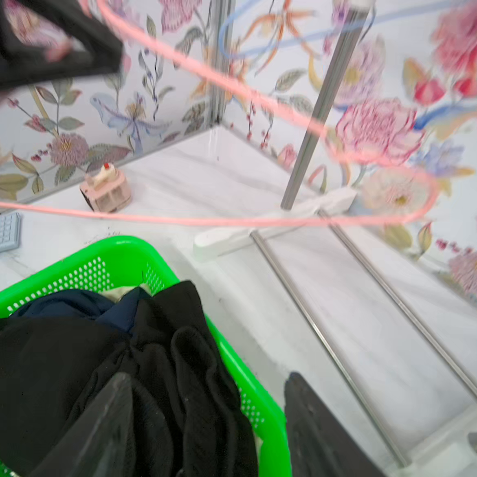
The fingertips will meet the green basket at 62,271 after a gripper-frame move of 0.205 m to the left, 0.126 m down and 0.256 m forward.
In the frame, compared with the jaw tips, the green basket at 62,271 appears higher.
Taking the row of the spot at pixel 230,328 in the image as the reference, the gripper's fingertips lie below it.
